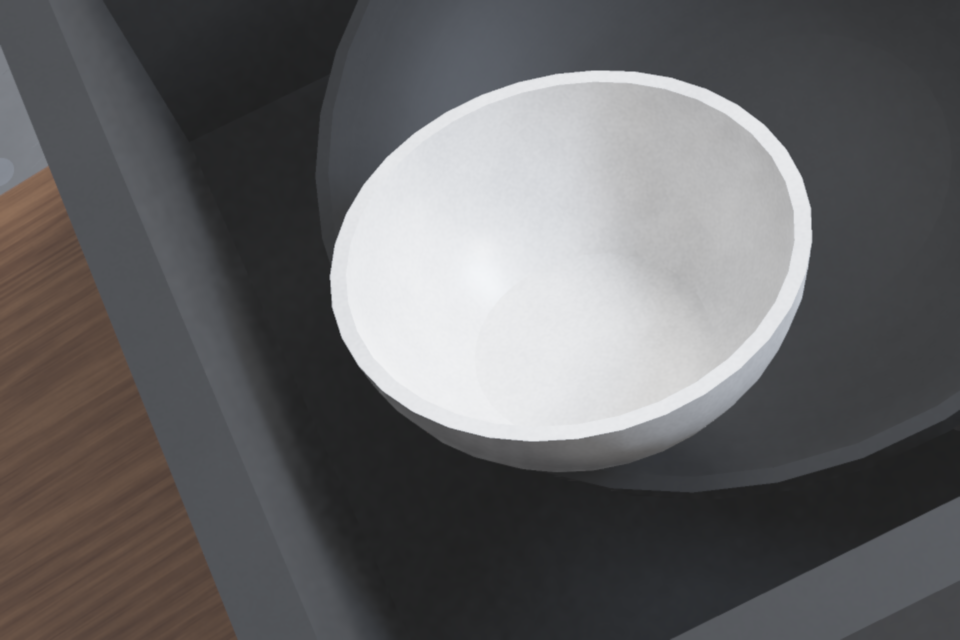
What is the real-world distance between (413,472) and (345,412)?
0.081ft

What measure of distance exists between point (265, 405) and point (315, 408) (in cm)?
10.7

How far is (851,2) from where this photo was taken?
459mm

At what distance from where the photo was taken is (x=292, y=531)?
34.9 cm

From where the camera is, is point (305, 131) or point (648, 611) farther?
point (305, 131)

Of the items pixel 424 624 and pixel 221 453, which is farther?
pixel 424 624

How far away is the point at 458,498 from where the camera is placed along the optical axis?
49.9 centimetres

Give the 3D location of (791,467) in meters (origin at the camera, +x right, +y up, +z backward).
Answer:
(0.055, -0.026, -0.368)

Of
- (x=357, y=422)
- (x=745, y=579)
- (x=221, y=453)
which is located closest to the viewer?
(x=221, y=453)

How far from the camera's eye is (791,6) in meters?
0.465

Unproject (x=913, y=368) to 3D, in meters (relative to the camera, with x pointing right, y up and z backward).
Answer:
(0.086, -0.010, -0.409)

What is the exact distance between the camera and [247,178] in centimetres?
55.0

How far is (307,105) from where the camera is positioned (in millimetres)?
557

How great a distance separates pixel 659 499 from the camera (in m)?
0.489

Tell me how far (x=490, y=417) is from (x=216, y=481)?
0.082m

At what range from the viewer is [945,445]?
0.482 m

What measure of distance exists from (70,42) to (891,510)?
0.219m

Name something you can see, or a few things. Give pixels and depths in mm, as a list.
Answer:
- bowl [574, 268]: 418 mm
